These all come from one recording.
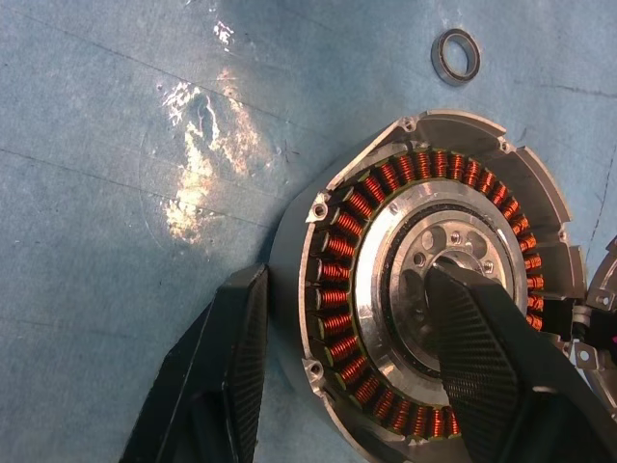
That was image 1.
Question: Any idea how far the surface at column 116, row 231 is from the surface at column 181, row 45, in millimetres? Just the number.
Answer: 55

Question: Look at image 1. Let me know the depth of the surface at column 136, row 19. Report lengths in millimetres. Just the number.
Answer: 102

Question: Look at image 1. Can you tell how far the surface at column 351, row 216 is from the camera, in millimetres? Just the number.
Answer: 102

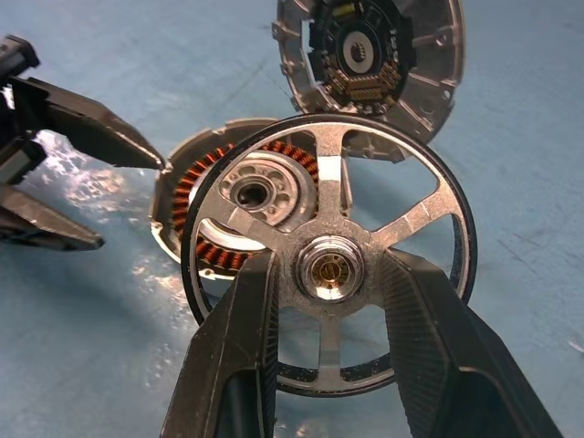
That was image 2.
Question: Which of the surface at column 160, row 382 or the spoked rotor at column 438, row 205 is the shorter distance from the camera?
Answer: spoked rotor at column 438, row 205

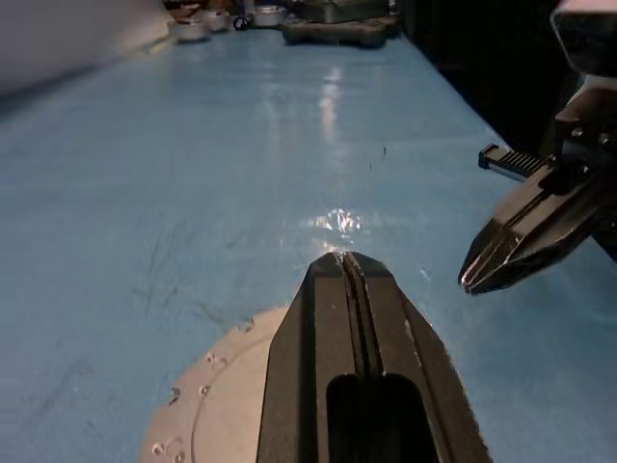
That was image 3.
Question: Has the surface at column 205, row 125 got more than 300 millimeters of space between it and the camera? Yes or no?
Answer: Yes

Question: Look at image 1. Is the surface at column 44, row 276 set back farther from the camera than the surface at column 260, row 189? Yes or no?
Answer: No

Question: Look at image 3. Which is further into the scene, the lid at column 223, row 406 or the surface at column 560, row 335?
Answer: surface at column 560, row 335

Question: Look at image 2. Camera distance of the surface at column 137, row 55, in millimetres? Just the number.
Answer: 293

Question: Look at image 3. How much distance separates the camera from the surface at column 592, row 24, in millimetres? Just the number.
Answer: 139

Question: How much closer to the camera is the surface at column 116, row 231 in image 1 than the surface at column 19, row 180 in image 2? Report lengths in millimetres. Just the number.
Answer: 73

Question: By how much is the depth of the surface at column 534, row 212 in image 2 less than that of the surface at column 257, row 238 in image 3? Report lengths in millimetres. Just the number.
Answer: 51

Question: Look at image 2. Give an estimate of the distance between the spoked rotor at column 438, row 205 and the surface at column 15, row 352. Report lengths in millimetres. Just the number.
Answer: 197

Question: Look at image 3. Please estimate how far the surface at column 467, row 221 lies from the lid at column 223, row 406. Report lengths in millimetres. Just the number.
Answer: 198

